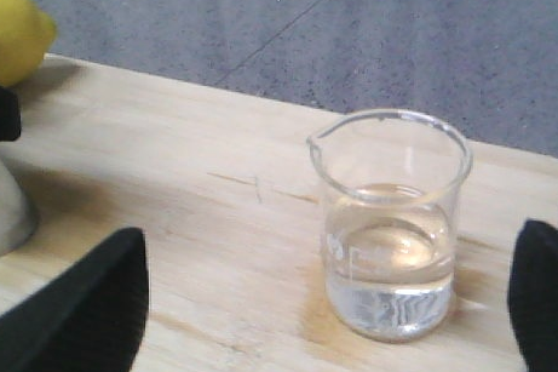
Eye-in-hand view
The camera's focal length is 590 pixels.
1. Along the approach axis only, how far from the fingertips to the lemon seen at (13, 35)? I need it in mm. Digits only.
213
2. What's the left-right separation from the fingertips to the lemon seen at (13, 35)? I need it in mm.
left: 169
